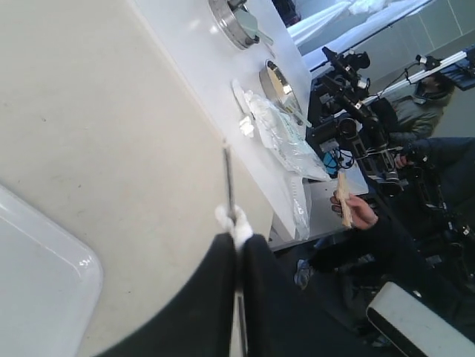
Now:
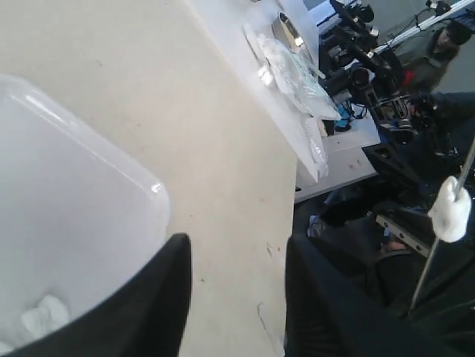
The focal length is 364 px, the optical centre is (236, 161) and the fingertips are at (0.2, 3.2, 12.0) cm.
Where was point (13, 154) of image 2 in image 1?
out of view
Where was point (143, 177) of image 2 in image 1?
[71, 249]
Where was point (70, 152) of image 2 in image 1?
out of view
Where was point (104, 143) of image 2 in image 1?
[25, 211]
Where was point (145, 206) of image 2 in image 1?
[69, 286]
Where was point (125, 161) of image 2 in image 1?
[50, 231]
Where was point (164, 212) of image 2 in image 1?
[92, 292]
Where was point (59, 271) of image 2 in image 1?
out of view
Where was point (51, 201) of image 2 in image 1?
out of view
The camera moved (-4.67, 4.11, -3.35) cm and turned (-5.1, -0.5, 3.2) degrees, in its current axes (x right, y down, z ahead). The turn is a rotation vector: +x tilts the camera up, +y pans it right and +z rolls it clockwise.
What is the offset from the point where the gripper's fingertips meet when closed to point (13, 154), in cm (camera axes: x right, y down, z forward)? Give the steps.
In image 1: out of view, so can't triangulate
Depth by eye ≈ 28.2 cm
Right of the camera ≈ -17.0 cm
Down from the camera ≈ -0.6 cm
Offset = (right, down, depth) − fingertips = (-17.0, -0.6, 28.2) − (0.2, 3.2, 12.0) = (-17.2, -3.8, 16.2) cm
Is that point where the fingertips would close? no
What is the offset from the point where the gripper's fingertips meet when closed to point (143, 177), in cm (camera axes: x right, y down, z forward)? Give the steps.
In image 1: (71, 249)
Lens distortion: small
With the camera's turn undone = (71, 249) rotated by (5.1, 0.5, -3.2) degrees = (82, 224)
Disparity in x = 82 − 143 = -61 px
Pixels from centre = 82 − 236 = -154 px
Depth = (focal length × move right − pixels from centre × move ahead) ÷ disparity = (364 × (-4.67) − (-154) × (-3.35)) ÷ (-61) = (-1699.88 − 515.9) ÷ (-61) = -2215.78 ÷ (-61) = 36.3 cm
Right of the camera = (x − centre x) × depth ÷ focal length = (143 − 236) × 36.3 ÷ 364 = -9.3 cm
Down from the camera = (y − centre y) × depth ÷ focal length = (177 − 161) × 36.3 ÷ 364 = 1.6 cm
Offset = (right, down, depth) − fingertips = (-9.3, 1.6, 36.3) − (0.2, 3.2, 12.0) = (-9.5, -1.6, 24.3) cm
Is that point where the fingertips would close? no
